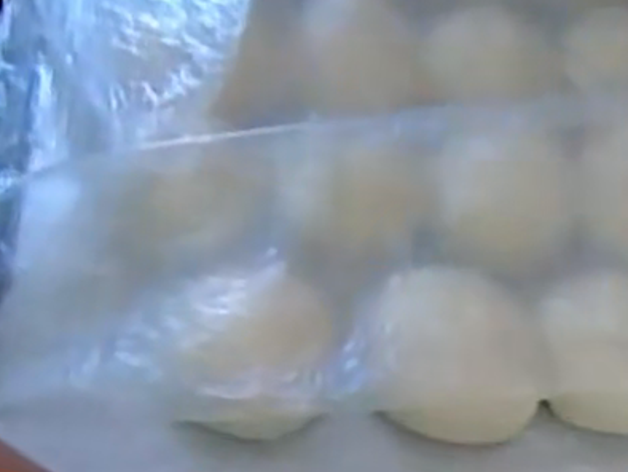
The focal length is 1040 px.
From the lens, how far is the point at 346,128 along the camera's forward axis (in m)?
0.566

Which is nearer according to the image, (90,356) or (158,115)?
(90,356)

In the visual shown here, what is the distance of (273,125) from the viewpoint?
0.571 meters

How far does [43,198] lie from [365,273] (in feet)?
0.598

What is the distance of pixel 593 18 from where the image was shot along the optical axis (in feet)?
2.248

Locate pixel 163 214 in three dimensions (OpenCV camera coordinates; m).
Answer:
(-0.082, -0.012, 0.574)

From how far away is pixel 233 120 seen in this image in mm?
583

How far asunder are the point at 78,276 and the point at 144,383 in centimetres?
7.5

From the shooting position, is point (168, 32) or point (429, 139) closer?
point (429, 139)

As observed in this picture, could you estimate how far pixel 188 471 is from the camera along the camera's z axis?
1.839ft

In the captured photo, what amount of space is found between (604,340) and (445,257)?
0.319 feet

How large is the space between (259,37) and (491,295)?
0.680 ft

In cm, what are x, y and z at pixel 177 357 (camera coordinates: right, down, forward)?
(-6.9, 6.1, 53.4)

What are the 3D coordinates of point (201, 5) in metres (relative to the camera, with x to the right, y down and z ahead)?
(-0.069, -0.141, 0.636)

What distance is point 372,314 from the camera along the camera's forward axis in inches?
21.55

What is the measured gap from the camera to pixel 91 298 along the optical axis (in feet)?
1.841

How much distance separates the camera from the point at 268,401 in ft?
1.756

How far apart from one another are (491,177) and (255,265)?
0.137m

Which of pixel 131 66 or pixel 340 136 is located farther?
pixel 131 66

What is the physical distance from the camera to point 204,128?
0.581 meters

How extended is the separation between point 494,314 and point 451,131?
0.104 m
